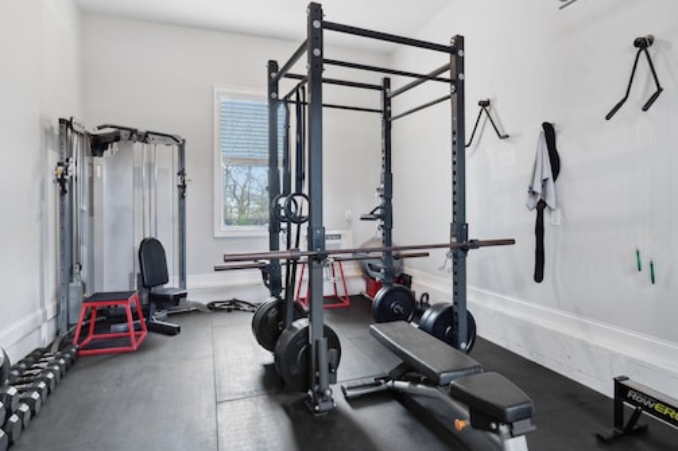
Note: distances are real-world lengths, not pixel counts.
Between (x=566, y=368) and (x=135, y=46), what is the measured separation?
218 inches

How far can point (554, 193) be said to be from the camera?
9.74 feet

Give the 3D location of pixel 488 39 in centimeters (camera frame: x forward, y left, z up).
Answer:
(370, -140, 173)

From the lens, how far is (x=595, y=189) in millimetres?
2670

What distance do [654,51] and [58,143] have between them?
15.7 feet

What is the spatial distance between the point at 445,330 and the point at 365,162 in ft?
11.4

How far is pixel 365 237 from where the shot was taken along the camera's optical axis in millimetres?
5850

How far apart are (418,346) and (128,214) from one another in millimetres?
4068

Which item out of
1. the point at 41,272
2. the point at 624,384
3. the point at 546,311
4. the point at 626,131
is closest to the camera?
the point at 624,384

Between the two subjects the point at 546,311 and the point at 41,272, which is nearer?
the point at 546,311

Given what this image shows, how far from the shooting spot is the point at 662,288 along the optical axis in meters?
2.27

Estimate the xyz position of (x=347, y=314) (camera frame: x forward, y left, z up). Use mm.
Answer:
(4805, -110, -1033)

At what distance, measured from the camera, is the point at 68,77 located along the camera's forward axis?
14.4 ft

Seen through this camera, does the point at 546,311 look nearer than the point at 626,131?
No

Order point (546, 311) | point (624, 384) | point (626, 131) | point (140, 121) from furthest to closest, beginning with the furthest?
point (140, 121) > point (546, 311) > point (626, 131) > point (624, 384)

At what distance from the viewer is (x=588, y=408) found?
241cm

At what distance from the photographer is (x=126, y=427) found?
2.44 metres

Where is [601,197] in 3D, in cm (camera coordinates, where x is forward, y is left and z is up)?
(262, -177, 19)

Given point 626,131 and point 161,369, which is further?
point 161,369

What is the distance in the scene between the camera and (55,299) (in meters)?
3.98

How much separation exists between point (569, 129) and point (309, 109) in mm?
1900

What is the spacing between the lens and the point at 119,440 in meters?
2.30

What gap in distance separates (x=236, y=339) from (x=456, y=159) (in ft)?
8.65
